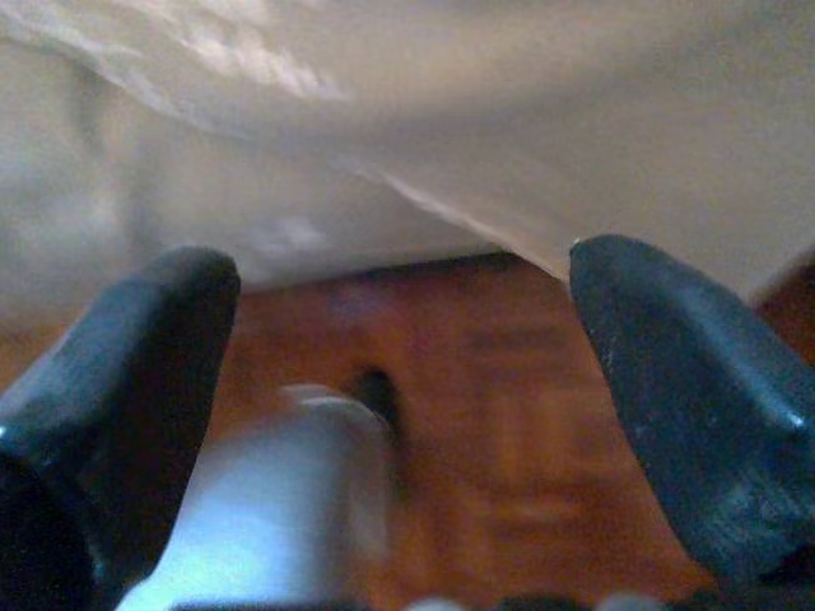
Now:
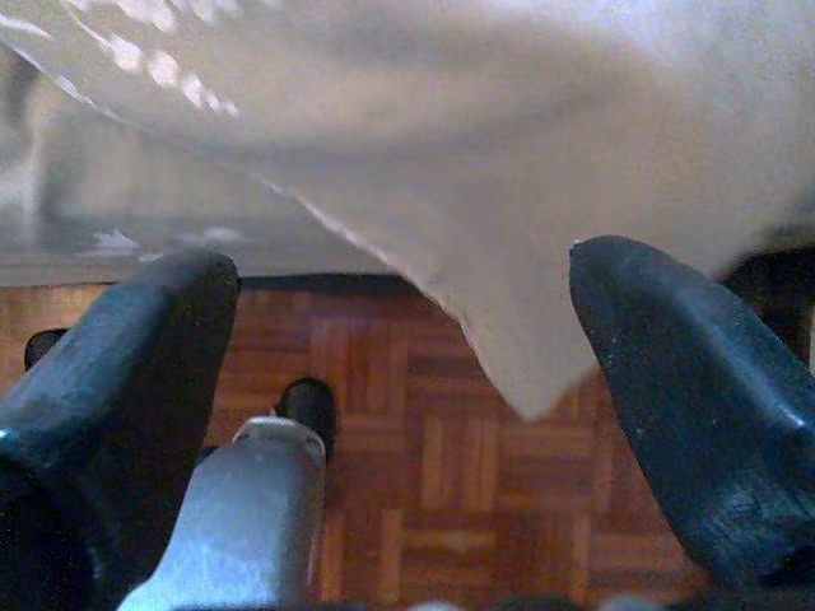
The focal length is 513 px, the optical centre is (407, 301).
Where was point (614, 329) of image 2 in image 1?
on the gripper
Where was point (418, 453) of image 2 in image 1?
[491, 429]
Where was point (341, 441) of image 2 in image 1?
[414, 422]
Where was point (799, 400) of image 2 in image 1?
on the gripper
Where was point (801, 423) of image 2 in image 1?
on the gripper
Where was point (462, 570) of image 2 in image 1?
[544, 540]
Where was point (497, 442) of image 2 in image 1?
[565, 409]
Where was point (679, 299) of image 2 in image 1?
on the gripper
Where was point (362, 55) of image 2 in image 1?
out of view
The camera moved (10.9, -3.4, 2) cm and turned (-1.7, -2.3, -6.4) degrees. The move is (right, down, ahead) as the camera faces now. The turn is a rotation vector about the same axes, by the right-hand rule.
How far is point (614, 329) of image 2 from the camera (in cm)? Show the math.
Match in image 1: it moves with the camera, so can't triangulate
Depth by eye ≈ 8.6 cm
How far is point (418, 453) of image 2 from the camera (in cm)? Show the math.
Match in image 1: (491, 429)
Lens distortion: small
Without the rotation = (491, 429) rotated by (1.7, 2.3, 6.4) degrees = (498, 423)
Disparity in x = 498 − 418 = 80 px
Pixels from centre = 498 − 407 = 91 px
Depth = (focal length × move right − pixels from centre × move ahead) / disparity = (513 × 10.9 − 91 × 2) / 80 = (5591.7 − 182) / 80 = 5409.7 / 80 = 67.6 cm
